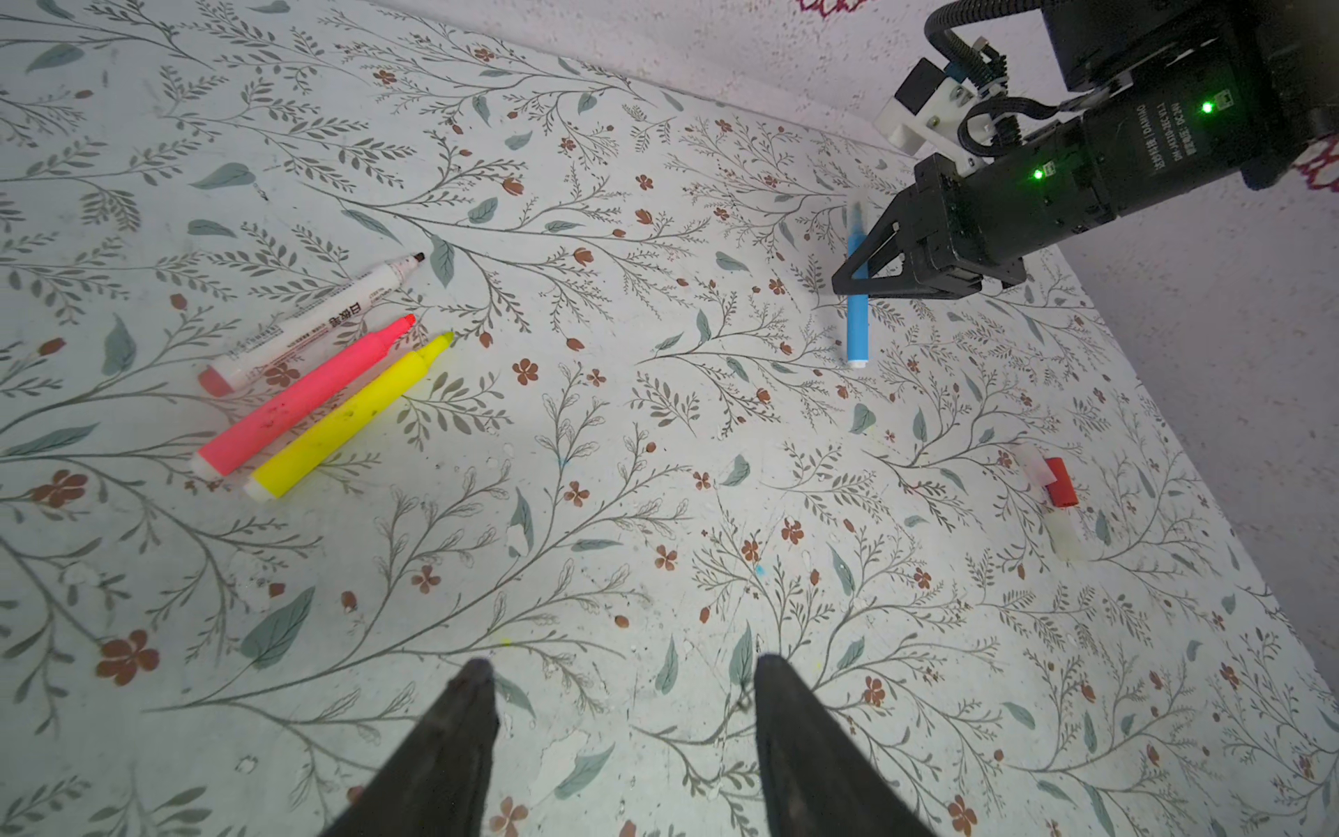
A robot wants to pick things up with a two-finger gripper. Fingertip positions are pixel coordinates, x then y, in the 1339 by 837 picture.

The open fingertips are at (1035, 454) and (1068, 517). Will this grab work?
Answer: Yes

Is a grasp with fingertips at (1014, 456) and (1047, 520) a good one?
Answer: No

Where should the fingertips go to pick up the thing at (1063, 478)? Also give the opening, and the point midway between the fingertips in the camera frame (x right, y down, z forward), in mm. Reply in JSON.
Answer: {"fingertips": [[1031, 459], [1072, 511]], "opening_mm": 50, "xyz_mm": [368, 59, 408]}

